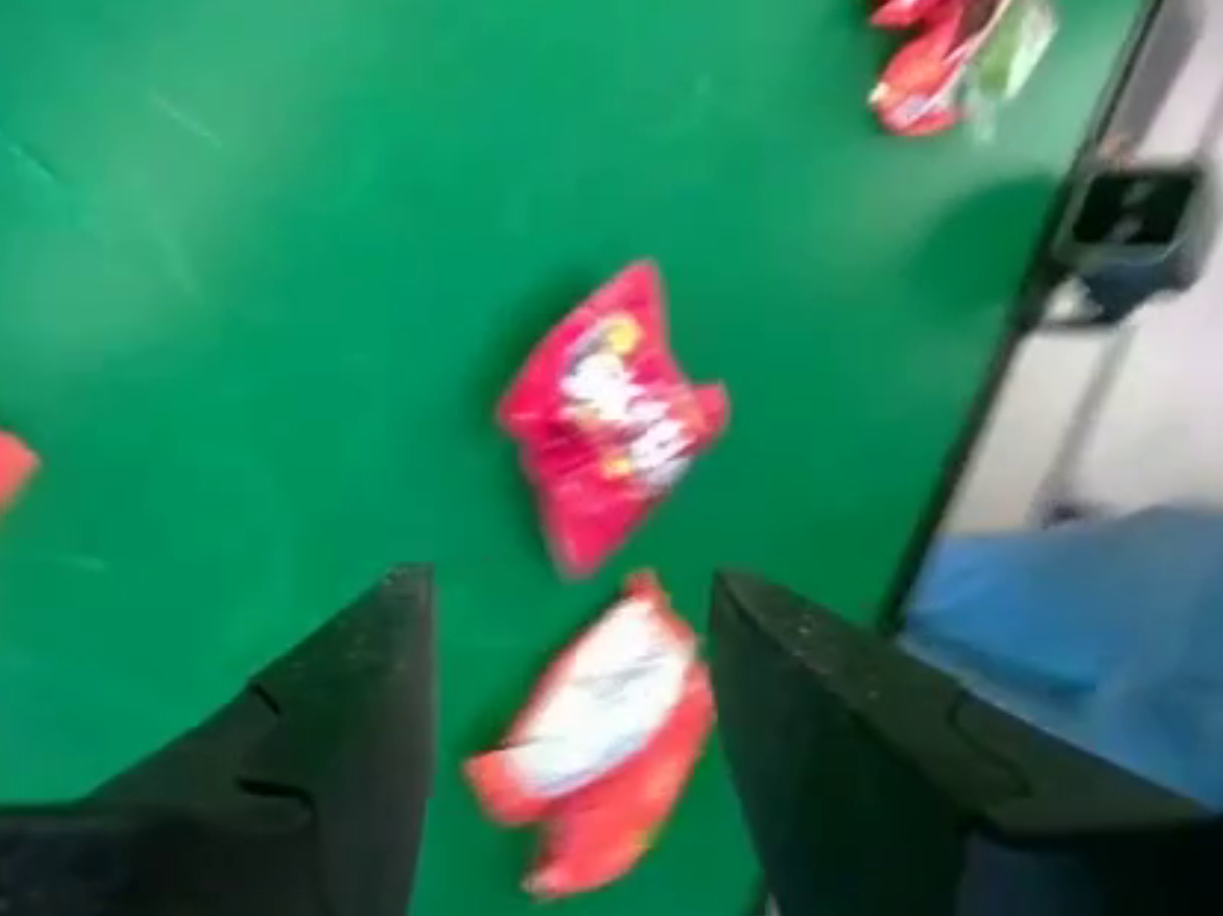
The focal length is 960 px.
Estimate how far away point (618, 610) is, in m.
0.283
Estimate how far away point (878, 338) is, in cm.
34.4
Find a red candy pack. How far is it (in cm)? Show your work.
Location: (610, 418)
Edge pixels: (538, 348), (672, 482)
Size in the image = sqrt((672 - 538)^2 + (482 - 348)^2) = 190 px
Real size ≈ 5.3 cm
Depth = focal length * real size / size in the image = 960 * 5.3 / 190 = 26.8 cm
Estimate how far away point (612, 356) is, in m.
0.249
